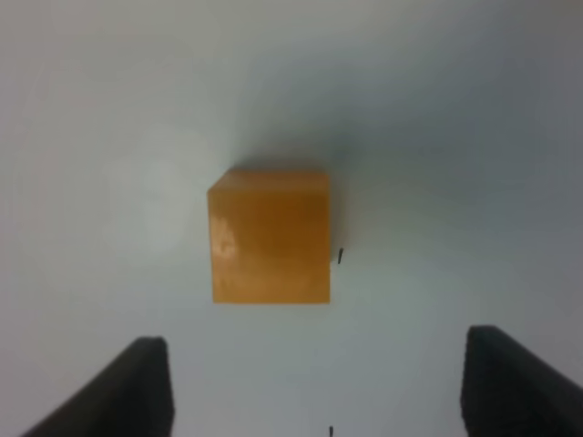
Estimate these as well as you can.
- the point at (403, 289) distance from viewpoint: 0.22 m
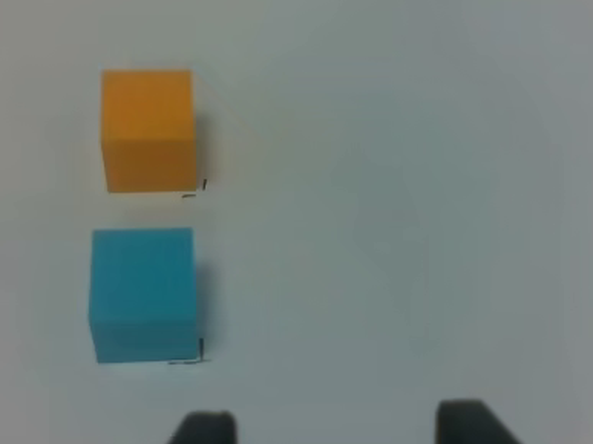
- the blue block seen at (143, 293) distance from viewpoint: 0.36 m
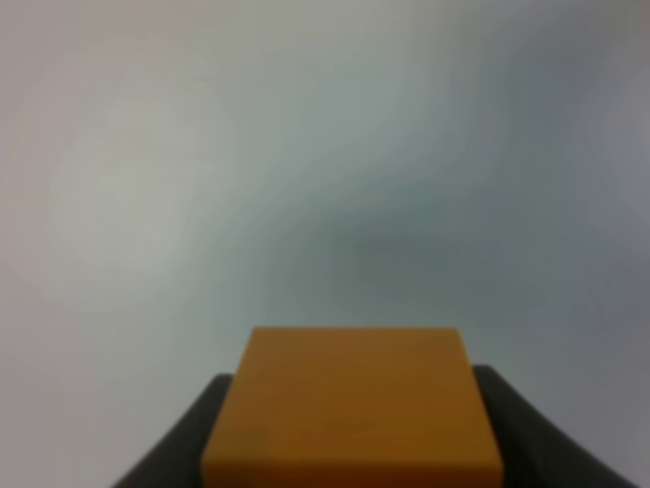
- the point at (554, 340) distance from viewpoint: 0.20 m
